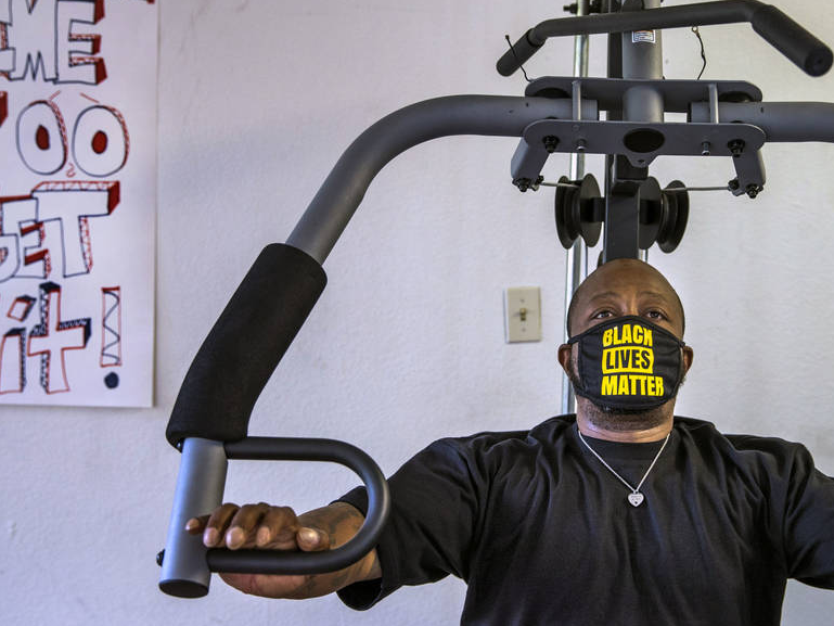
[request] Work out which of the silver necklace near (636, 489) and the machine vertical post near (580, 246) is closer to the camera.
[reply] The silver necklace.
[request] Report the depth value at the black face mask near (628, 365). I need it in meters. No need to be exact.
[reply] 1.6 metres.
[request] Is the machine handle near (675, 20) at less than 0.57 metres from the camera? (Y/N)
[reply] N.
